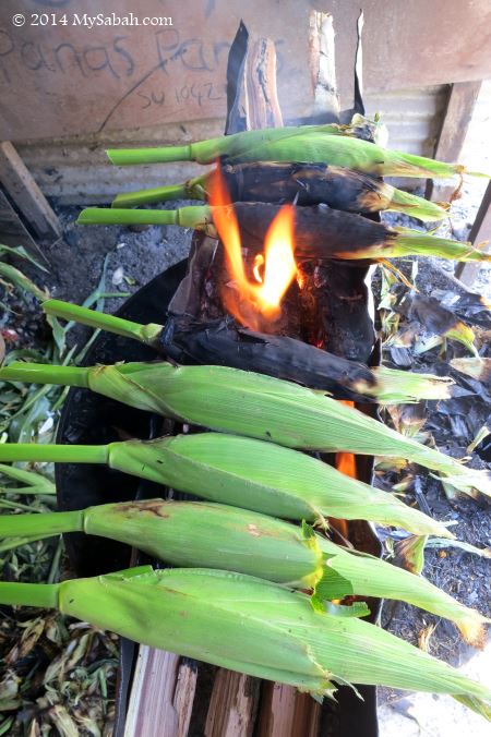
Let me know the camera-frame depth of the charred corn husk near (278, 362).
approx. 66 centimeters
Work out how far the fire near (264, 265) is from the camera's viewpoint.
approx. 76 centimeters
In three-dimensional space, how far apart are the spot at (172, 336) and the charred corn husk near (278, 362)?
approx. 9 centimeters
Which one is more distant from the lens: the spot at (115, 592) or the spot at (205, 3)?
the spot at (205, 3)
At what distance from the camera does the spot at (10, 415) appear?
approx. 112 centimeters
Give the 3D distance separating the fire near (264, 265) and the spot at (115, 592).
approx. 35 centimeters
